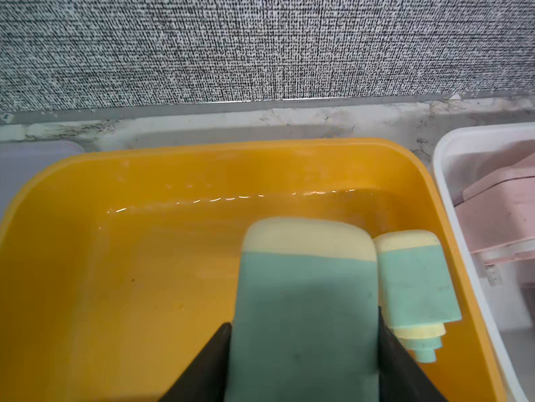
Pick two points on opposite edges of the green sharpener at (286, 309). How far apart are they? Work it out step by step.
Real size ≈ 4.9 cm
Edge pixels: (235, 309), (378, 309)
Apparent size = 378 - 235 = 143 px
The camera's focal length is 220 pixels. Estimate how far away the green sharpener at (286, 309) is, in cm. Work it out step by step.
Distance = focal length × real size / apparent size = 220 × 4.9 / 143 = 7.5 cm
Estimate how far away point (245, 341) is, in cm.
7.2
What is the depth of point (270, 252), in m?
0.078
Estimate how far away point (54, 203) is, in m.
0.196
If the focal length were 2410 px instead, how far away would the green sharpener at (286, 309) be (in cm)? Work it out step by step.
Distance = focal length × real size / apparent size = 2410 × 4.9 / 143 = 82.6 cm
